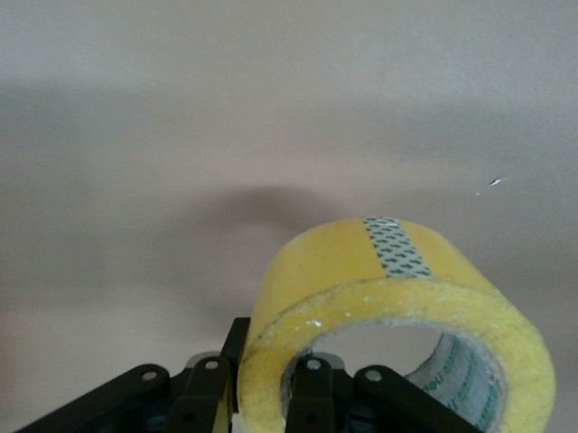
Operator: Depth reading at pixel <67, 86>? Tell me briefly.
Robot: Measured from the camera, pixel <67, 86> is 7.7 inches away.
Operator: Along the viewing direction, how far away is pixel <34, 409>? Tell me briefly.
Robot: The image puts pixel <34, 409> at a depth of 10.6 inches.
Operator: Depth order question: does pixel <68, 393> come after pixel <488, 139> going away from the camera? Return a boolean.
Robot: true
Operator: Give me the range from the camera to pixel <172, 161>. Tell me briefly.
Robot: The camera is separated from pixel <172, 161> by 8.5 inches.
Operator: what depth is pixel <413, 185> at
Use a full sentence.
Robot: From where the picture was taken, pixel <413, 185> is about 9.2 inches away.
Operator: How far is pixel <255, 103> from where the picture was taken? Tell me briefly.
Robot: The distance from the camera to pixel <255, 103> is 8.2 inches.
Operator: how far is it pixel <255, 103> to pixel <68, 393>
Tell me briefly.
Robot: The distance separating pixel <255, 103> and pixel <68, 393> is roughly 10.2 inches.
